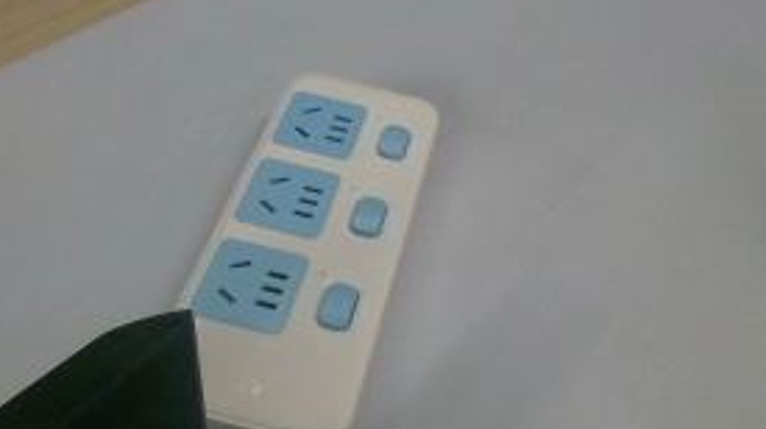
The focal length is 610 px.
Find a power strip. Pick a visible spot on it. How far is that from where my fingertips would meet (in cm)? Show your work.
Where the fingertips would meet: at (491, 330), depth: about 11.4 cm
Power strip: at (285, 293), depth: about 22.0 cm
Ahead = object depth - fingertip depth = 22.0 - 11.4 = 10.6 cm
Right of the fingertips: about -6.6 cm
Down from the fingertips: about -0.6 cm
Distance = sqrt(ahead^2 + right^2 + down^2) = sqrt(10.6^2 + (-6.6)^2 + (-0.6)^2) = 12.5 cm
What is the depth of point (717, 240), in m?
0.300
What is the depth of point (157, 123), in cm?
28.8
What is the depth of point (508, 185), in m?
0.300
